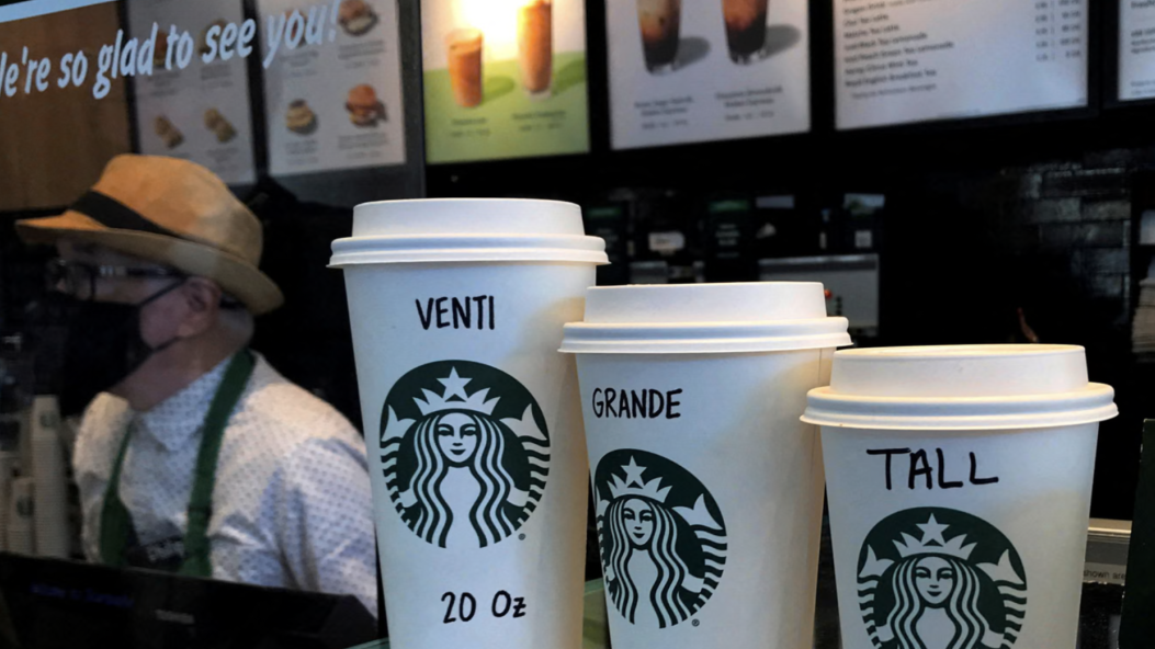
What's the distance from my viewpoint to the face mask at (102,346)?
181 cm.
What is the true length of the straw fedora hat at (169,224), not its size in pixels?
It measures roughly 29 cm.
